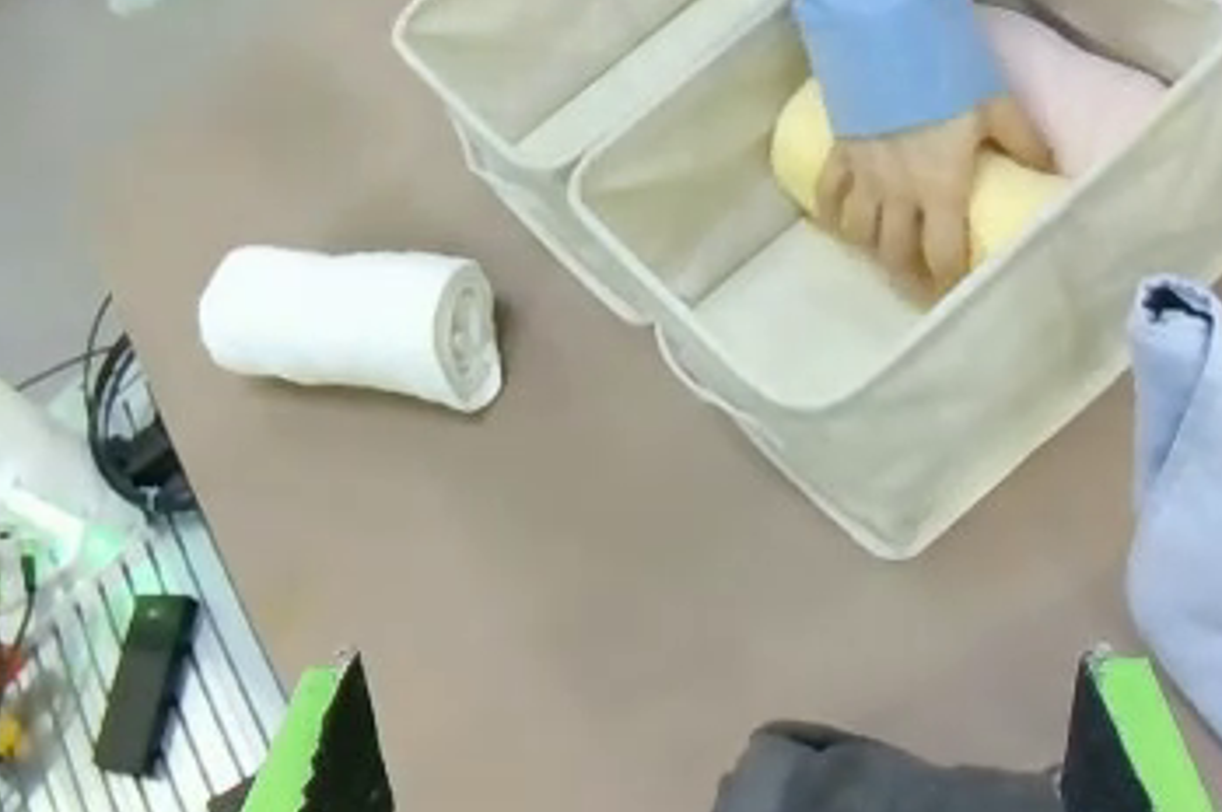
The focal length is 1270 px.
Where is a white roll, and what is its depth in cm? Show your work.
Pixel: (386, 316)
Edges: (344, 384), (365, 256)
Size in pixels = sqrt((365 - 344)^2 + (384 - 256)^2) = 130 px
Physical size: about 7.9 cm
Depth = focal length * physical size / size in pixels = 1270 * 7.9 / 130 = 77.2 cm
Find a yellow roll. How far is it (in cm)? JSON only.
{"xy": [999, 183], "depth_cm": 60.8}
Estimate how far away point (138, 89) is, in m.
2.938
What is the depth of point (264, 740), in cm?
86.1
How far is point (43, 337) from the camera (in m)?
2.496
